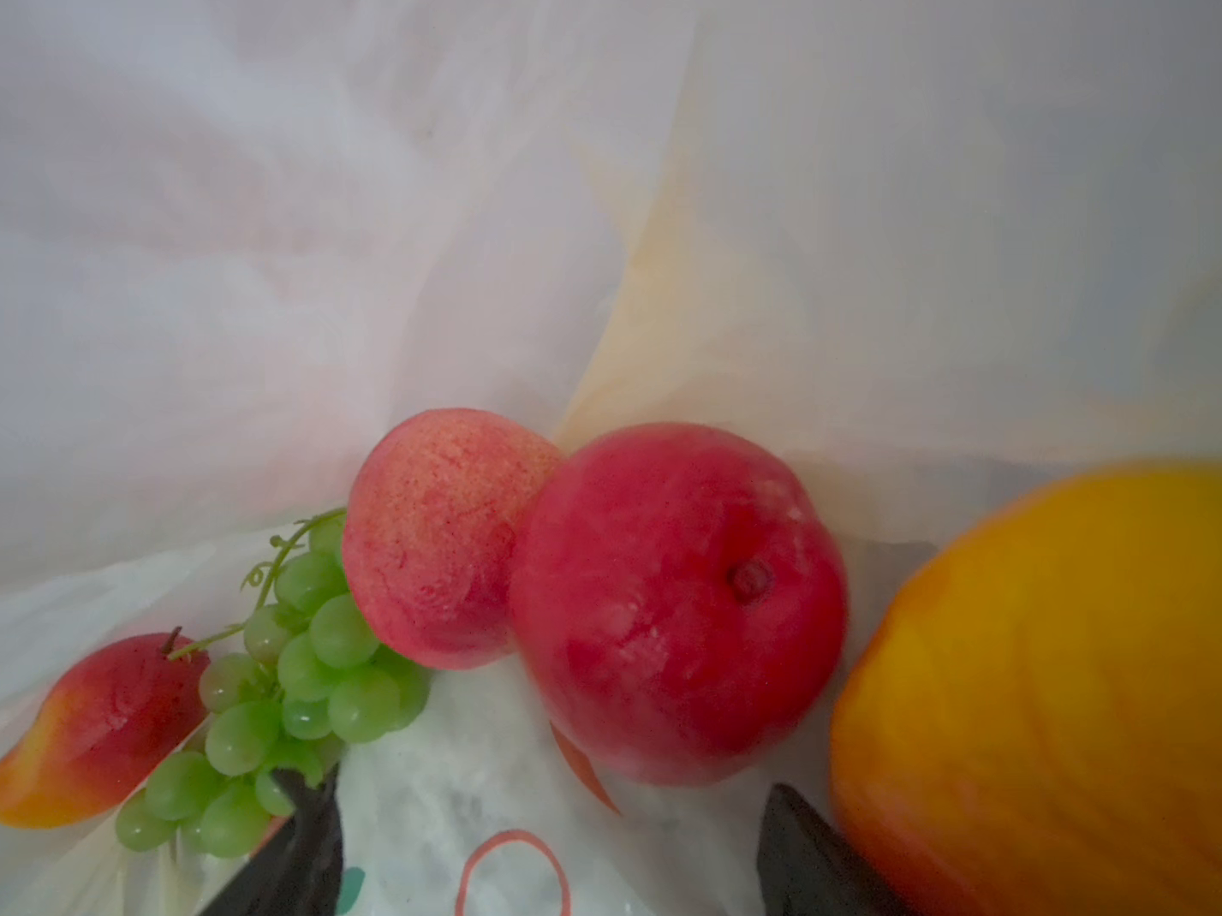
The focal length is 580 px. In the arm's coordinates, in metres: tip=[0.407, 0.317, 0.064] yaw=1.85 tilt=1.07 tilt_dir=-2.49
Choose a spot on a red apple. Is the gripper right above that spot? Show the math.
Red apple: at (677, 585)
Going straight down, the gripper lands at: (663, 821)
Gap right in the picture ≈ 0.027 m
Gap up in the picture ≈ 0.031 m
Picture right, in the arm's axes = (cos(yaw), sin(yaw)) = (cos(1.85), sin(1.85)) = (-0.276, 0.961)
Picture up, in the arm's axes = (-sin(yaw), cos(yaw)) = (-0.961, -0.276)
Move = gap right * picture right + gap up * picture up = 0.027 * (-0.276, 0.961) + 0.031 * (-0.961, -0.276) = (-0.037, 0.017) m
Goal = tip + move = (0.407, 0.317) + (-0.037, 0.017) = (0.370, 0.334) m
Distance to move = sqrt((-0.037)^2 + 0.017^2) = 0.041 m
Lined up (within 0.02 m)? 0.041 >= 0.02, so no
